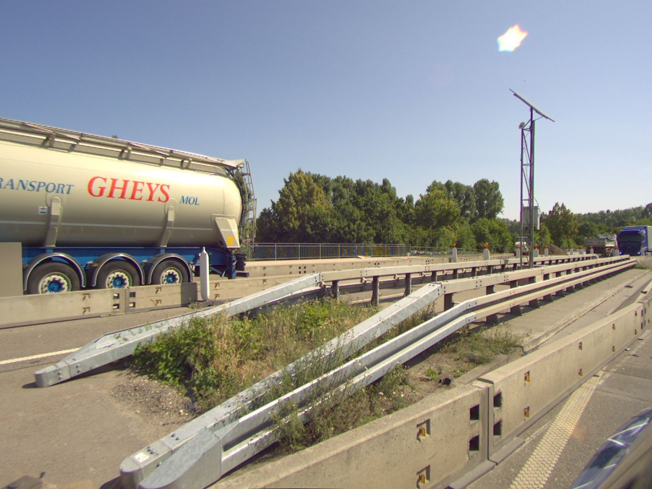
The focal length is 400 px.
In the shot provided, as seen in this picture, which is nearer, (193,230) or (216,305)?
(216,305)

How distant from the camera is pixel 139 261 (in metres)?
9.90

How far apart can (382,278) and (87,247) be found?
6811 millimetres

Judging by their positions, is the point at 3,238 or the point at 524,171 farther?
the point at 524,171

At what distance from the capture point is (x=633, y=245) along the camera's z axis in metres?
53.2

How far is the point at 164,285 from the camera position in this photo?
870 centimetres

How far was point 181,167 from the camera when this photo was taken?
10532mm

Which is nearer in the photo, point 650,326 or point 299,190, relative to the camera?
point 650,326

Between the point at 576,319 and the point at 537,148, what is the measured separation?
8.00 m

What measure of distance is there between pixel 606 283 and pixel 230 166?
13375mm

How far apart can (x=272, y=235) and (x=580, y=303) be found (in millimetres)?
38876

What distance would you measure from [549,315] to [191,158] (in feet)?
29.8

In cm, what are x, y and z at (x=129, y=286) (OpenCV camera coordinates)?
(-412, 86, 822)

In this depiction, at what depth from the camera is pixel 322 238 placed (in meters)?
42.0

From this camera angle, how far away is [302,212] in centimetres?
4683

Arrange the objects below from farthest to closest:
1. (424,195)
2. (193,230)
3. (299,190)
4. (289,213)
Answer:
1. (424,195)
2. (299,190)
3. (289,213)
4. (193,230)

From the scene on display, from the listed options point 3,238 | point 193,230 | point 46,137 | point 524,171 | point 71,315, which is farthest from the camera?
point 524,171

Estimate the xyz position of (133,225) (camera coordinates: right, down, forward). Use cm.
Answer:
(-464, -43, 944)

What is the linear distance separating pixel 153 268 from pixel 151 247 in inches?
24.2

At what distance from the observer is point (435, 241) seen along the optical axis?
54.2 m

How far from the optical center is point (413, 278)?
31.6ft

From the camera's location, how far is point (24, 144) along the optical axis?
783 cm

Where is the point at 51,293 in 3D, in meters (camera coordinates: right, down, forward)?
(-5.01, 0.86, 7.05)
